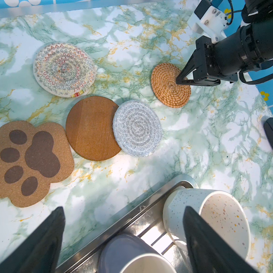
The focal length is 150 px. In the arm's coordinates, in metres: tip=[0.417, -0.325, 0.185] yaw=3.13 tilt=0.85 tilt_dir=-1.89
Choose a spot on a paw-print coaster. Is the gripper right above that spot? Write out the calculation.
Paw-print coaster: pixel (28, 163)
Going straight down, the gripper lands at: (86, 196)
Offset right in the picture ~ -0.090 m
Offset up in the picture ~ 0.044 m
Picture right, in the arm's axes = (cos(yaw), sin(yaw)) = (cos(3.13), sin(3.13)) = (-1.000, 0.012)
Picture up, in the arm's axes = (-sin(yaw), cos(yaw)) = (-0.012, -1.000)
Move = offset right * picture right + offset up * picture up = -0.090 * (-1.000, 0.012) + 0.044 * (-0.012, -1.000) = (0.089, -0.045) m
Goal = tip + move = (0.417, -0.325) + (0.089, -0.045) = (0.506, -0.370) m
Length of the move = sqrt(0.089**2 + (-0.045)**2) = 0.100 m
Lined up (within 0.02 m)? 0.100 >= 0.02, so no
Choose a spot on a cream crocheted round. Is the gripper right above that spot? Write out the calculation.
Cream crocheted round: pixel (64, 68)
Going straight down, the gripper lands at: (86, 196)
Offset right in the picture ~ -0.056 m
Offset up in the picture ~ 0.205 m
Picture right, in the arm's axes = (cos(yaw), sin(yaw)) = (cos(3.13), sin(3.13)) = (-1.000, 0.012)
Picture up, in the arm's axes = (-sin(yaw), cos(yaw)) = (-0.012, -1.000)
Move = offset right * picture right + offset up * picture up = -0.056 * (-1.000, 0.012) + 0.205 * (-0.012, -1.000) = (0.054, -0.206) m
Goal = tip + move = (0.417, -0.325) + (0.054, -0.206) = (0.471, -0.531) m
Length of the move = sqrt(0.054**2 + (-0.206)**2) = 0.213 m
Lined up (within 0.02 m)? 0.213 >= 0.02, so no
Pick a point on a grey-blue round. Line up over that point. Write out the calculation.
Grey-blue round: pixel (138, 128)
Going straight down, the gripper lands at: (86, 196)
Offset right in the picture ~ 0.087 m
Offset up in the picture ~ 0.112 m
Picture right, in the arm's axes = (cos(yaw), sin(yaw)) = (cos(3.13), sin(3.13)) = (-1.000, 0.012)
Picture up, in the arm's axes = (-sin(yaw), cos(yaw)) = (-0.012, -1.000)
Move = offset right * picture right + offset up * picture up = 0.087 * (-1.000, 0.012) + 0.112 * (-0.012, -1.000) = (-0.088, -0.111) m
Goal = tip + move = (0.417, -0.325) + (-0.088, -0.111) = (0.329, -0.436) m
Length of the move = sqrt((-0.088)**2 + (-0.111)**2) = 0.142 m
Lined up to begin with (within 0.02 m)? 0.142 >= 0.02, so no
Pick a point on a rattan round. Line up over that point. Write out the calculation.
Rattan round: pixel (167, 91)
Going straight down, the gripper lands at: (86, 196)
Offset right in the picture ~ 0.164 m
Offset up in the picture ~ 0.202 m
Picture right, in the arm's axes = (cos(yaw), sin(yaw)) = (cos(3.13), sin(3.13)) = (-1.000, 0.012)
Picture up, in the arm's axes = (-sin(yaw), cos(yaw)) = (-0.012, -1.000)
Move = offset right * picture right + offset up * picture up = 0.164 * (-1.000, 0.012) + 0.202 * (-0.012, -1.000) = (-0.166, -0.200) m
Goal = tip + move = (0.417, -0.325) + (-0.166, -0.200) = (0.251, -0.525) m
Length of the move = sqrt((-0.166)**2 + (-0.200)**2) = 0.260 m
Lined up to begin with (within 0.02 m)? 0.260 >= 0.02, so no
